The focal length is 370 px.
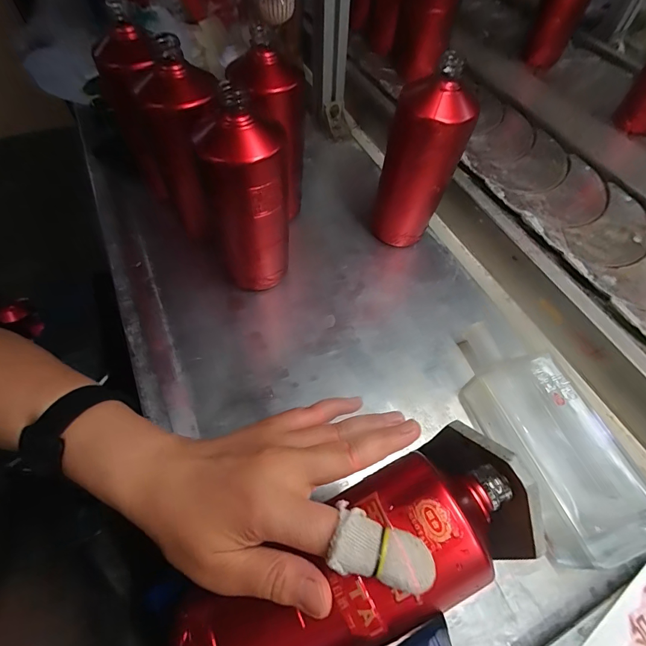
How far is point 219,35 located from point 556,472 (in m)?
0.820

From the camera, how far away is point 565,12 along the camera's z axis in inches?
28.11

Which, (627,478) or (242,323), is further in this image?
(242,323)

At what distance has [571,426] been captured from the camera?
341 mm

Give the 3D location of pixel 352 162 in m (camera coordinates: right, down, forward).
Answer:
(0.050, -0.277, 0.635)

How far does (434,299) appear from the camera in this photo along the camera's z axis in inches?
18.63

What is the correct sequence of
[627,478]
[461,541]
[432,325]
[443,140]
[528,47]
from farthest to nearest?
[528,47] > [432,325] > [443,140] > [627,478] > [461,541]

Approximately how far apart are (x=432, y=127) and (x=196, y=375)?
355 mm

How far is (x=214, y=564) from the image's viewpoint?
0.191 metres

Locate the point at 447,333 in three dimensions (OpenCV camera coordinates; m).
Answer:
(0.150, 0.013, 0.444)

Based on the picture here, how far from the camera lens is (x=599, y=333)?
0.407 m

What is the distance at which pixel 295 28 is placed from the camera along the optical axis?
1.949 ft

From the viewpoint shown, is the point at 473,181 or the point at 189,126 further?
the point at 473,181

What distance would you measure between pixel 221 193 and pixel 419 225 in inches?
10.63

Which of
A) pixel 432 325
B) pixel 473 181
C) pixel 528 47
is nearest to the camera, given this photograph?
pixel 432 325

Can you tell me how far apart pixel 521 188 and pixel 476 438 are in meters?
0.453

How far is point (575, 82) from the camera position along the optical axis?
2.470 feet

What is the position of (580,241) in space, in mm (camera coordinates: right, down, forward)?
(351, -111, 502)

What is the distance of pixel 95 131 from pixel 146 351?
558mm

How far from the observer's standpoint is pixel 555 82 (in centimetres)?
75.7

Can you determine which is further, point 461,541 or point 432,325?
point 432,325

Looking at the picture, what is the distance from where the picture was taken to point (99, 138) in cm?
71.4

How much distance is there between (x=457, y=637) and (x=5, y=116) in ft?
4.672
